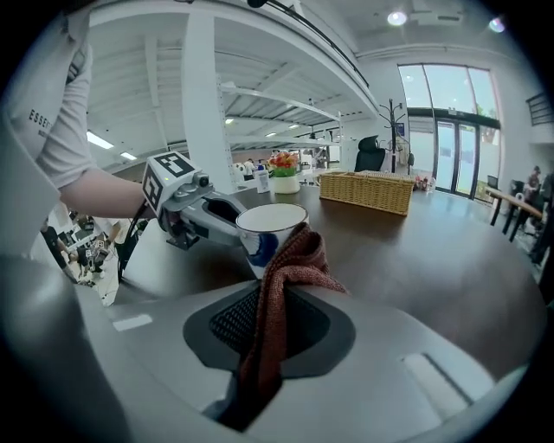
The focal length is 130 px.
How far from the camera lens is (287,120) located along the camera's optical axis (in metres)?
1.77

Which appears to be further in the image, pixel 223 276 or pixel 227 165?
pixel 227 165

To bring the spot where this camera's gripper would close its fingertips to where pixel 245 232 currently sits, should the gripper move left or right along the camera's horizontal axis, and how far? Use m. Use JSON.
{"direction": "left", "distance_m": 0.022}

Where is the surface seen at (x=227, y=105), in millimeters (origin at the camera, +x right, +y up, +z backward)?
(-488, 1111, -1011)

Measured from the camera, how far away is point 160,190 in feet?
0.48

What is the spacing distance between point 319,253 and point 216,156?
0.93 meters

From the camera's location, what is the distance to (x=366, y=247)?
7.99 inches

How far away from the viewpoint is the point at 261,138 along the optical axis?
1.09 m

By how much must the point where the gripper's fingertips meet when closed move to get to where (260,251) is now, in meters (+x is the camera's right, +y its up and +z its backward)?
(-0.007, 0.021, -0.012)

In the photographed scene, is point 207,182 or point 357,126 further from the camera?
point 357,126

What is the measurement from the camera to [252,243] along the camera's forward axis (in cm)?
11.9

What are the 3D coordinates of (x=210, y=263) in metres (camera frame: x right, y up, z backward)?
(-0.115, -0.081, -0.207)

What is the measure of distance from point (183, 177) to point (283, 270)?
190mm

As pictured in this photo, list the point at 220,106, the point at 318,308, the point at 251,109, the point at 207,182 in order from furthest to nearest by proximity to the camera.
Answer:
the point at 251,109, the point at 220,106, the point at 207,182, the point at 318,308

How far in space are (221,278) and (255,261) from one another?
3.65 inches

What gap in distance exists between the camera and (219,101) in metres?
0.68

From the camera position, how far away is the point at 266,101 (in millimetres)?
1066

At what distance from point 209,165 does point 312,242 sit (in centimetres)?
92.7

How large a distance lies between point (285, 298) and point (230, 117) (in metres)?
1.90

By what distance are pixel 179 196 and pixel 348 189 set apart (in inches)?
17.43

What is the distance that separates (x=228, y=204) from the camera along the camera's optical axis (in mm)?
211

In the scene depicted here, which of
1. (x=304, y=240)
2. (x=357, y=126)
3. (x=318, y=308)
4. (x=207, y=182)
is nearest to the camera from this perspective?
(x=318, y=308)

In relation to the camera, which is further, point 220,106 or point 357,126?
point 357,126

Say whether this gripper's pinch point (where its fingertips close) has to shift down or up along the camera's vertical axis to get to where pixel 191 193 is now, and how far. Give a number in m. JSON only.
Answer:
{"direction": "up", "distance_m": 0.090}

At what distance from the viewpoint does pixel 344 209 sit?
0.36m

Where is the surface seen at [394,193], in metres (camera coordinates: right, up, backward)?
(0.323, 0.065, -0.283)

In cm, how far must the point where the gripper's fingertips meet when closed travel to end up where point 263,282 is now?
1.1
